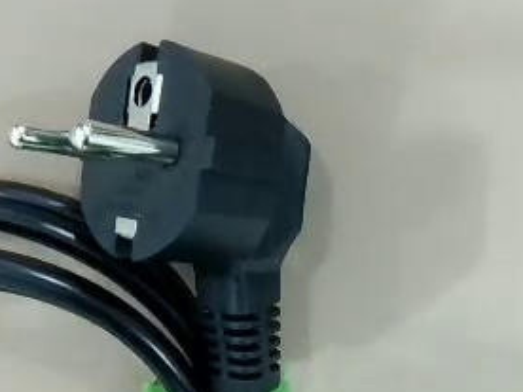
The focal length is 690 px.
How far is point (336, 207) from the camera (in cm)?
15.0
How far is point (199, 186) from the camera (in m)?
0.106
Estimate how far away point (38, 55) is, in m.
0.135
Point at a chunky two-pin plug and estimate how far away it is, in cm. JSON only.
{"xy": [192, 152], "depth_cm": 10.6}
